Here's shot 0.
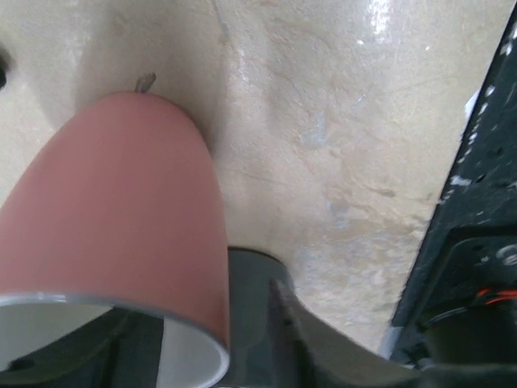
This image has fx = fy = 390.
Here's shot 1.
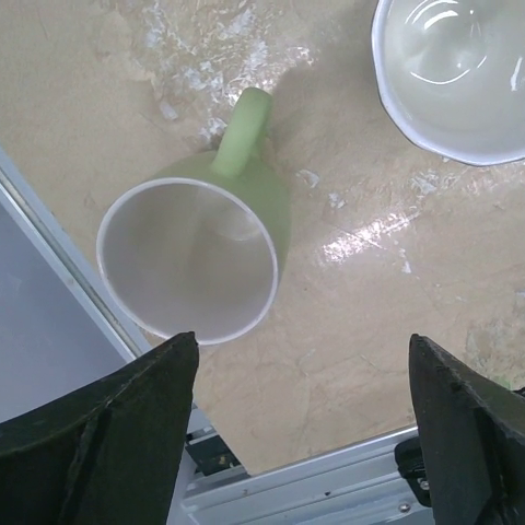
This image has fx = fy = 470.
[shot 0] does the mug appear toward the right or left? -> left
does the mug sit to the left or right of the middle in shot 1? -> right
